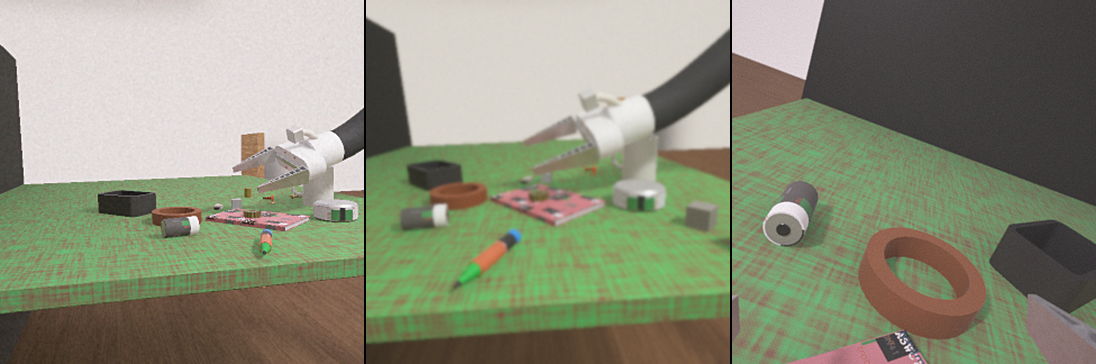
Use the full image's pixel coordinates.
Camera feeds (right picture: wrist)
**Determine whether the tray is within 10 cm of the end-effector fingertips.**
no

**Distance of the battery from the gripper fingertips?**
15.6 cm

